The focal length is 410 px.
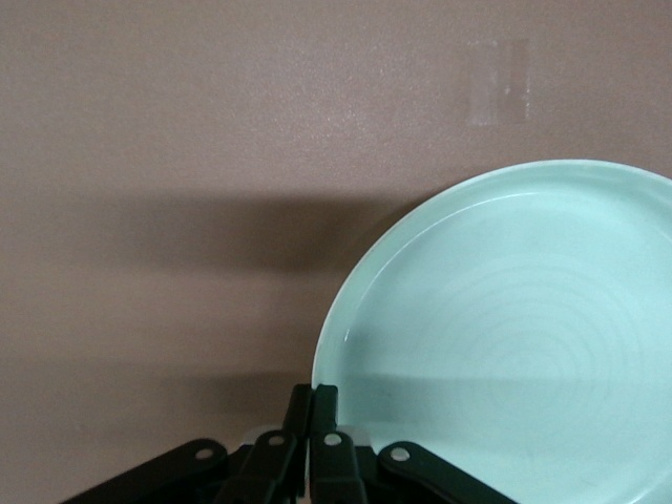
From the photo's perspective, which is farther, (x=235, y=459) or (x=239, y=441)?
(x=239, y=441)

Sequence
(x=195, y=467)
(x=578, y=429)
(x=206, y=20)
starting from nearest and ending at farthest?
(x=195, y=467) < (x=206, y=20) < (x=578, y=429)

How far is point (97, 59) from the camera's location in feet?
0.481

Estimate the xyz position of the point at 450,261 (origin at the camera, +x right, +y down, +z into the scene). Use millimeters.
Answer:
(44, 2, 160)

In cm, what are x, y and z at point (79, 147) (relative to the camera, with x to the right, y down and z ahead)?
(-9.8, -4.1, 15.3)

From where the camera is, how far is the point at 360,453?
0.120 m

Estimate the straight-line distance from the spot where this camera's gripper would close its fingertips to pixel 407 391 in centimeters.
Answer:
4.0

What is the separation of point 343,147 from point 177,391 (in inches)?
4.83

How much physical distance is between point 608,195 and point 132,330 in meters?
0.194

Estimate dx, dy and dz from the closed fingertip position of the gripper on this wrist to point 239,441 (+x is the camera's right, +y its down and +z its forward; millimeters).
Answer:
(-33, 19, 13)

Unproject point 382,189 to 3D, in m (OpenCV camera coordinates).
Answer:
(0.017, -0.026, 0.157)

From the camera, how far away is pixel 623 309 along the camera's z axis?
165mm

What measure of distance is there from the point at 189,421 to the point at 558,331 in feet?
0.528

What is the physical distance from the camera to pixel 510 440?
0.177 meters

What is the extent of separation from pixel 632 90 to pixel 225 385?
0.647ft

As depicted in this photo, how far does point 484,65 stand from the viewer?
5.83 inches

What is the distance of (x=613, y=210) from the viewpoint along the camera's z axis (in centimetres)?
15.3

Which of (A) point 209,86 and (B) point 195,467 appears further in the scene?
(A) point 209,86

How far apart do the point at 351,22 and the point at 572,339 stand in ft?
0.500

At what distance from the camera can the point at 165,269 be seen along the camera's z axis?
0.532ft

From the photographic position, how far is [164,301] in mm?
165

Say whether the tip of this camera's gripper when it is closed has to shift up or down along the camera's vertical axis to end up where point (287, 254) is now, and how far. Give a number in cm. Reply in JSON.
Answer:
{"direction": "up", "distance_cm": 6.3}

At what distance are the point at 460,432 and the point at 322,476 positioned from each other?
10.1 centimetres

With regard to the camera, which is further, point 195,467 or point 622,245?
point 622,245

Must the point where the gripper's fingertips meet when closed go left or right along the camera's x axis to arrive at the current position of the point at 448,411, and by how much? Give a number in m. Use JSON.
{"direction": "right", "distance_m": 0.057}

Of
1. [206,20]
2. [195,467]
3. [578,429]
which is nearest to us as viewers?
[195,467]

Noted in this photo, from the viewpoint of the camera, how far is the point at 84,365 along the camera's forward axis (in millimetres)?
170
